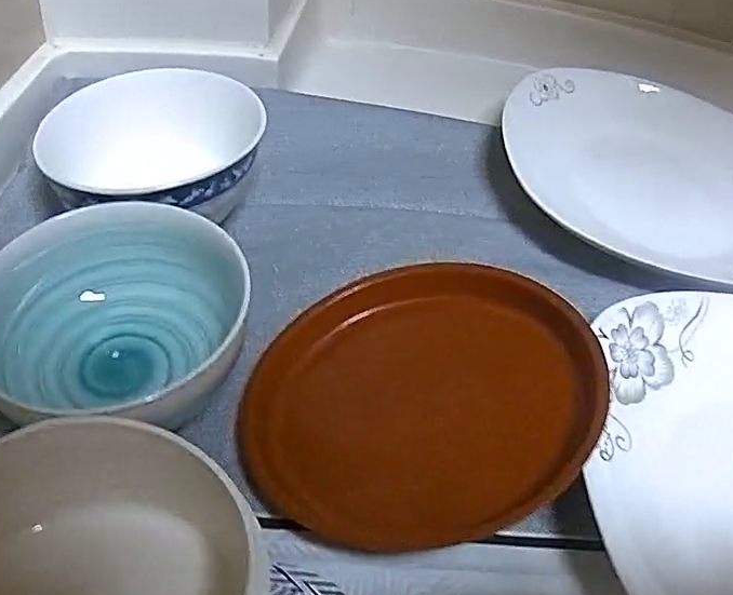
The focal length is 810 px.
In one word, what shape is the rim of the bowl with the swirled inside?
Round
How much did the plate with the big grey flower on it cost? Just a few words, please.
Can't tell from the photo.
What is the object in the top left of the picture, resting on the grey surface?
It is a white bowl with a blue patterned band on the outside.
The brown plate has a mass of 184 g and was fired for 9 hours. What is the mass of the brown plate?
The brown plate has a mass of 184 g.
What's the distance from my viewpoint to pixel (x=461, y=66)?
Approximately 58.4 cm.
